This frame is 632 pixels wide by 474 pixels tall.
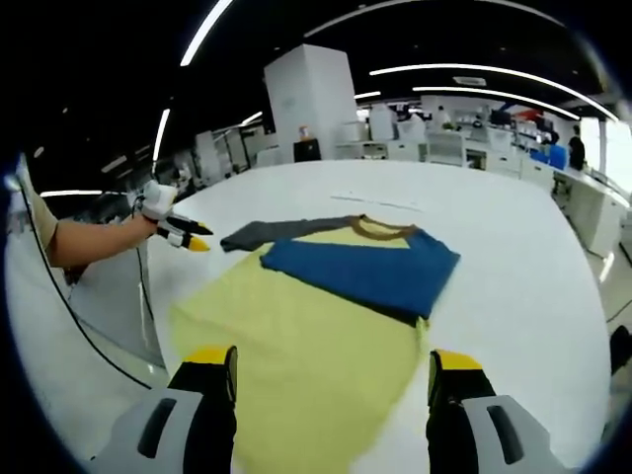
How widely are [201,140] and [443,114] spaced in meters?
6.395

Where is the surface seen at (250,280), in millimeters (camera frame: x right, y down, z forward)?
(-126, 49, 332)

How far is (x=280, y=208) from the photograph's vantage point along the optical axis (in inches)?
23.59

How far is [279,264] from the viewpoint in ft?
1.146

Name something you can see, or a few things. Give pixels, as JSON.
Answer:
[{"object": "bare forearm", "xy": [85, 243]}]

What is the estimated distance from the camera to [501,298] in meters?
0.196

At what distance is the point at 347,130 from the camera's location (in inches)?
98.74

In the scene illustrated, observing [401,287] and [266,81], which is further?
[266,81]

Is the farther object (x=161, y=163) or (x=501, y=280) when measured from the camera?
(x=161, y=163)

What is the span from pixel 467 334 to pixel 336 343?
14.8 centimetres

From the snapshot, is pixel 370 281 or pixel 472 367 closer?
pixel 472 367

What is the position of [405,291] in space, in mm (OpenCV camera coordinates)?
(98, 50, 243)

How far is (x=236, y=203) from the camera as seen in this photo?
78.5 cm

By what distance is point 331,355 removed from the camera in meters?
0.200

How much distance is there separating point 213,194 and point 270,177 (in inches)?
15.34

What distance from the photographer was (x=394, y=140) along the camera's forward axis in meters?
2.081

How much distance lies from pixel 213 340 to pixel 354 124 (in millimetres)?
2835

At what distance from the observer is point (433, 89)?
3.838 m
